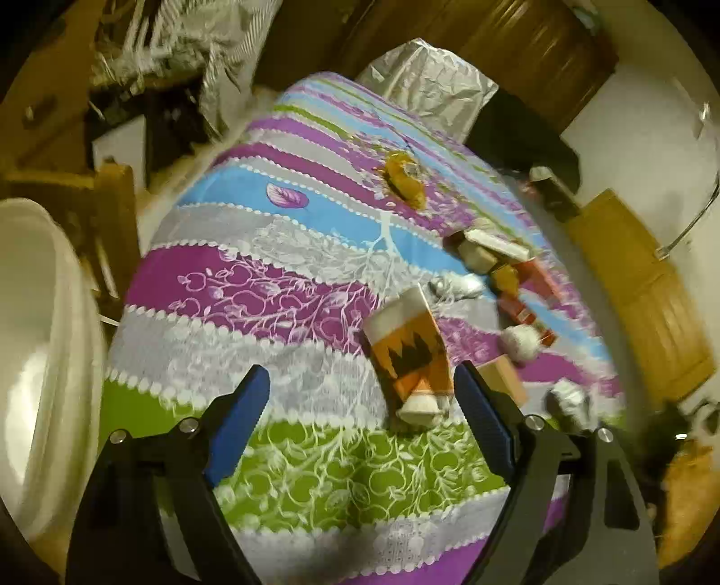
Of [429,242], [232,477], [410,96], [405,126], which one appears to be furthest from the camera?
[410,96]

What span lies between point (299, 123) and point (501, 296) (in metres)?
0.382

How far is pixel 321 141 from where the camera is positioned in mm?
349

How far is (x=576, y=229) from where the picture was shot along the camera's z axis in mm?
1439

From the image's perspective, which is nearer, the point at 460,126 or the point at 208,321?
the point at 208,321

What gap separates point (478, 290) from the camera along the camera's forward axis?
29.7 centimetres

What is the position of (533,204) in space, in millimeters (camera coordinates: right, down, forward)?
(936, -515, 1233)

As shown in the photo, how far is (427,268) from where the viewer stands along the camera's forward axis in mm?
285

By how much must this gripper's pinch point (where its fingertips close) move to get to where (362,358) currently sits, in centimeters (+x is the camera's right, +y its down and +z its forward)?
(0.0, 0.4, 4.5)

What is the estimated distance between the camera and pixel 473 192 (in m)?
0.630

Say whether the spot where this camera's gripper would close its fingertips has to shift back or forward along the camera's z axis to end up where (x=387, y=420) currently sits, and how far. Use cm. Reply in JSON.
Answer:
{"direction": "forward", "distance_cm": 2.3}

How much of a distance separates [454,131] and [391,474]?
1696 mm

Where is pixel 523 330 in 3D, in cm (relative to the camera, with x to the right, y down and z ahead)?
(17.3, 3.4, 25.9)

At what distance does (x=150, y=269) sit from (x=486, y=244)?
0.354 m

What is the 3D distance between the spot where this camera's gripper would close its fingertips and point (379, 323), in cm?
4.5

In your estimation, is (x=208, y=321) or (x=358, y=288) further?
(x=358, y=288)

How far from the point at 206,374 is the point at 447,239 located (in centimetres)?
32.9

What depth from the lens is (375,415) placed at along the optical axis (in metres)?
0.153

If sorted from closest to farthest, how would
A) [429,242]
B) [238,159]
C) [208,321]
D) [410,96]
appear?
[208,321]
[238,159]
[429,242]
[410,96]

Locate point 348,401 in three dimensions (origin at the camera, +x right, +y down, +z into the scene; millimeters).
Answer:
(-8, 58, 150)

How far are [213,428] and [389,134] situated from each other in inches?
25.59

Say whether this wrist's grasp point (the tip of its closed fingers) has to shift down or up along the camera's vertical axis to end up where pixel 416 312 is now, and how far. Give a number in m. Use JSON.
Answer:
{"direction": "up", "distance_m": 0.027}

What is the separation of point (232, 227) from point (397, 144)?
0.475m

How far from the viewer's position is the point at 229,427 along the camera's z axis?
0.236 ft

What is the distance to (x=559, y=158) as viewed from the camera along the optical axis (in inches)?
54.49

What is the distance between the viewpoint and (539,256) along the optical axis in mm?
646

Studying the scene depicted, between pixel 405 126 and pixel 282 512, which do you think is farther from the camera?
pixel 405 126
